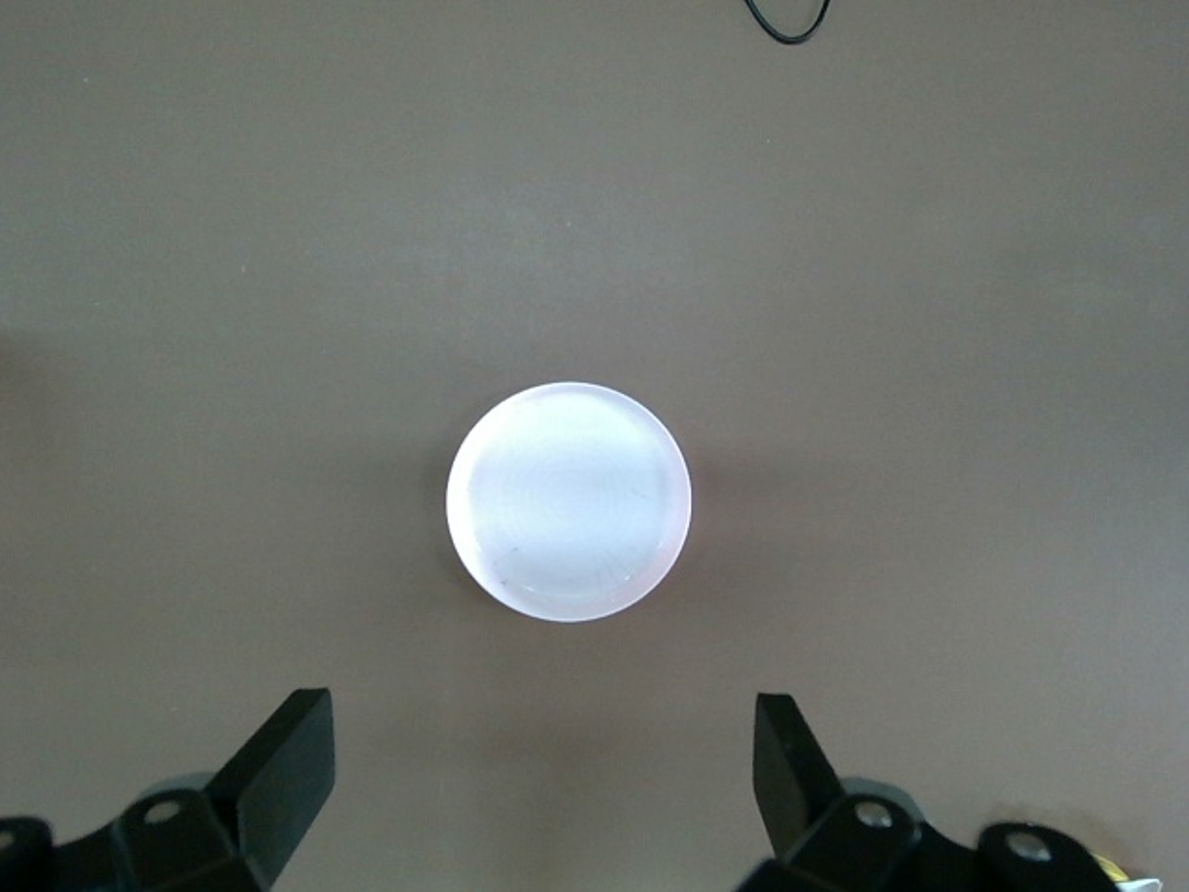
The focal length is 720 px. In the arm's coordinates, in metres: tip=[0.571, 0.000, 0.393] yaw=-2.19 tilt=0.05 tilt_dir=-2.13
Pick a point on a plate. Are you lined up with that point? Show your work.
Plate: pixel (567, 491)
Spot straight below the gripper: (555, 468)
Offset right in the image: about 0.009 m
Offset up in the image: about -0.018 m
Image right, in the arm's axes = (cos(yaw), sin(yaw)) = (cos(-2.19), sin(-2.19)) = (-0.580, -0.814)
Image up, in the arm's axes = (-sin(yaw), cos(yaw)) = (0.814, -0.580)
Move = offset right * image right + offset up * image up = 0.009 * (-0.580, -0.814) + (-0.018) * (0.814, -0.580) = (-0.020, 0.003) m
Goal = tip + move = (0.571, 0.000) + (-0.020, 0.003) = (0.551, 0.003) m
Distance to move = sqrt((-0.020)^2 + 0.003^2) = 0.02022 m
Lined up (within 0.02 m)? 0.02022 >= 0.02, so no
